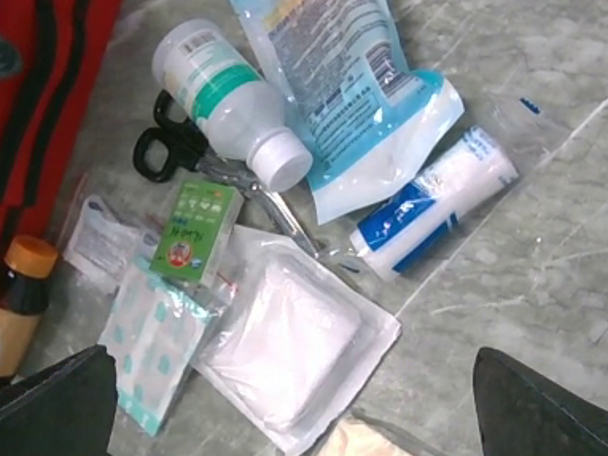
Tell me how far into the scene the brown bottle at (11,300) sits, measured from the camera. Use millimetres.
roughly 393 mm
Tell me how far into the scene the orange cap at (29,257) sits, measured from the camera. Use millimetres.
roughly 390 mm
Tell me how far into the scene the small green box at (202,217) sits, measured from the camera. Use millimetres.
roughly 350 mm
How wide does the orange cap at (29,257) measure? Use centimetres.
roughly 2.8 cm
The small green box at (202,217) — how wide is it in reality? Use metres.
roughly 0.036 m
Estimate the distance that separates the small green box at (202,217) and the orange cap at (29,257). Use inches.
roughly 4.9 in
